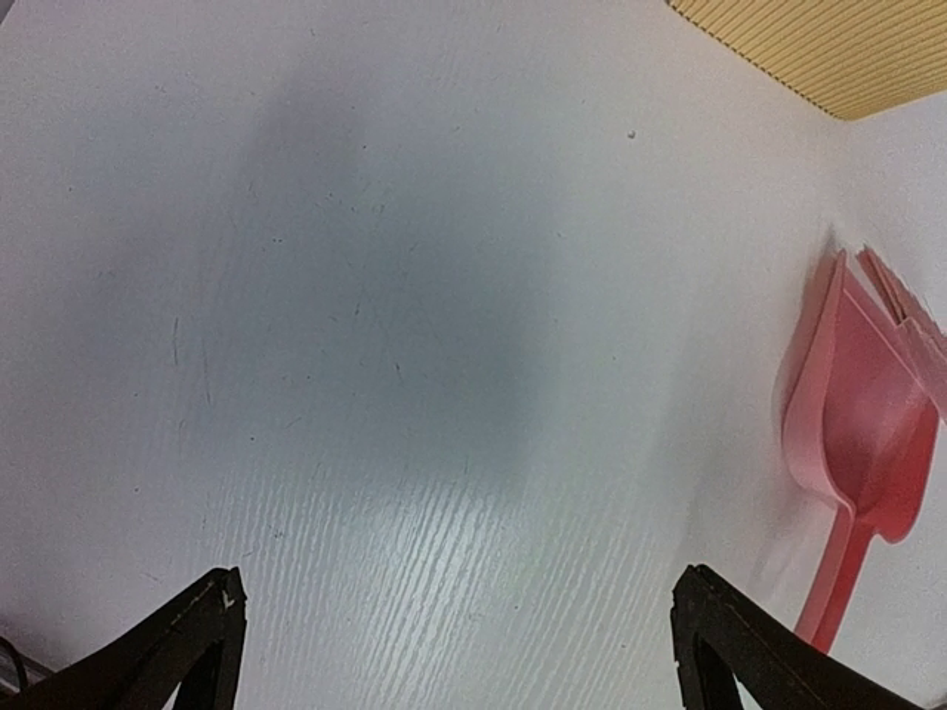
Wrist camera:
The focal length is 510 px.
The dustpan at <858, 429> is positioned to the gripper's right.
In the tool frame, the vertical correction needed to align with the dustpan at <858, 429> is 5.2 centimetres down.
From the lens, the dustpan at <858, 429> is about 22.4 centimetres away.
